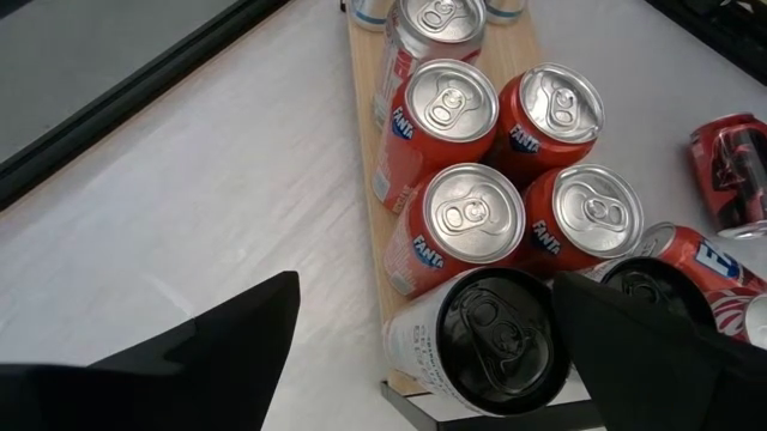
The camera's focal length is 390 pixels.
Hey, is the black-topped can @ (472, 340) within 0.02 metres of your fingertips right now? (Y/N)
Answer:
N
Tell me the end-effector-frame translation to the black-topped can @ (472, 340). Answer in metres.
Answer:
It's 0.022 metres to the right, 0.037 metres down and 0.025 metres forward.
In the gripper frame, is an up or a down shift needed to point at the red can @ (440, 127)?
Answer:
In the gripper's frame, pointing straight at the red can @ (440, 127) requires the gripper to move up.
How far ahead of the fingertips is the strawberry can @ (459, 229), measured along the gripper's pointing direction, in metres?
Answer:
Estimated 0.083 metres.
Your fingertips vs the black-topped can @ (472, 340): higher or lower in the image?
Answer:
The fingertips are higher in the image.
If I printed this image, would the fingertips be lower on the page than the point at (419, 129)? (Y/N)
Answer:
Y.
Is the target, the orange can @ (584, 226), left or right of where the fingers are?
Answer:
Right.
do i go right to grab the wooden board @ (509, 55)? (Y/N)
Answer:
Y
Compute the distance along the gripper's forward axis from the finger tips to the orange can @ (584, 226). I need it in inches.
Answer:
3.6 inches more.
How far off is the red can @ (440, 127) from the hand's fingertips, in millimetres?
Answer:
It measures 124 millimetres.
